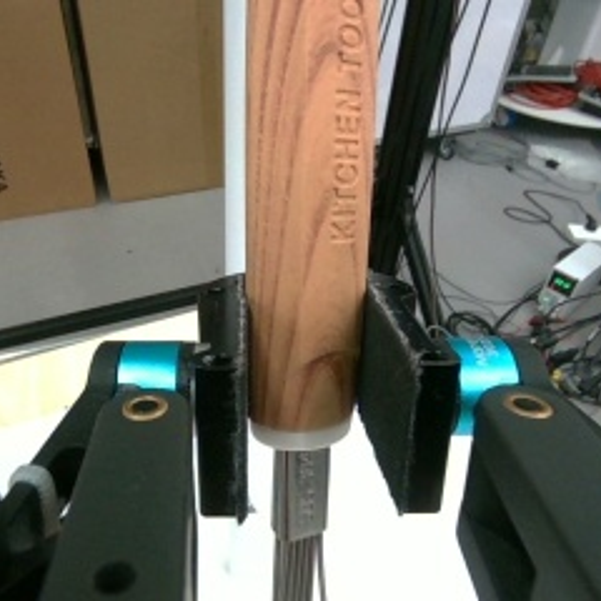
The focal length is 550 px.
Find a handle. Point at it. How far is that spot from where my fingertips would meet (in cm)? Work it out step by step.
Where the fingertips would meet: at (287, 331), depth ≈ 11.2 cm
Handle: at (306, 214), depth ≈ 9.2 cm
Ahead = object depth - fingertip depth = 9.2 - 11.2 = -2.0 cm
Right of the fingertips ≈ 0.2 cm
Down from the fingertips ≈ -2.1 cm
Distance = sqrt(ahead^2 + right^2 + down^2) = sqrt((-2.0)^2 + 0.2^2 + (-2.1)^2) = 2.9 cm
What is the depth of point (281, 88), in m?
0.089
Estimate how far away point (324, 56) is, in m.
0.087
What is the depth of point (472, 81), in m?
2.305
